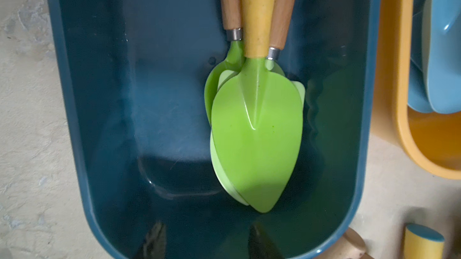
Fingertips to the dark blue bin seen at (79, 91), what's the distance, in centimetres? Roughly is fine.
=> 9 cm from the fingertips.
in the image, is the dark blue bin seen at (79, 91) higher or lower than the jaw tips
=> The dark blue bin seen at (79, 91) is higher in the image.
